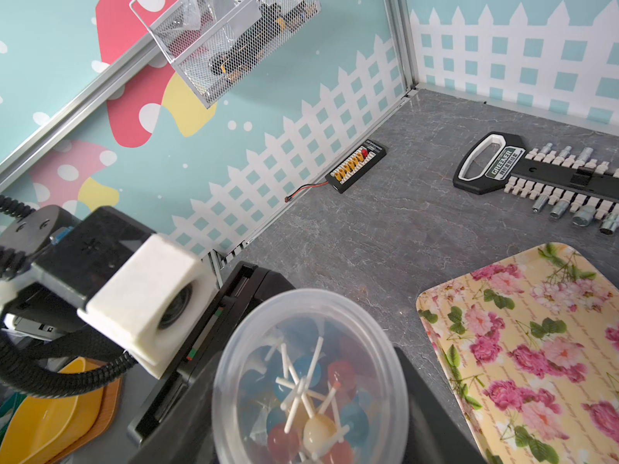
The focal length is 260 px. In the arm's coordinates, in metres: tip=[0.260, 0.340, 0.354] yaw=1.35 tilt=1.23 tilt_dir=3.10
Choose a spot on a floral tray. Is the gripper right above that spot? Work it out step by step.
Floral tray: pixel (563, 369)
Spot straight below the gripper: (429, 444)
Error right in the image ≈ 0.164 m
Error up in the image ≈ 0.059 m
Image right, in the arm's axes = (cos(yaw), sin(yaw)) = (cos(1.35), sin(1.35)) = (0.219, 0.976)
Image up, in the arm's axes = (-sin(yaw), cos(yaw)) = (-0.976, 0.219)
Move = error right × image right + error up × image up = 0.164 × (0.219, 0.976) + 0.059 × (-0.976, 0.219) = (-0.022, 0.173) m
Target = tip + move = (0.260, 0.340) + (-0.022, 0.173) = (0.238, 0.513) m
Length of the move = √((-0.022)² + 0.173²) = 0.174 m
Lined up (within 0.02 m)? 0.174 ≥ 0.02, so no
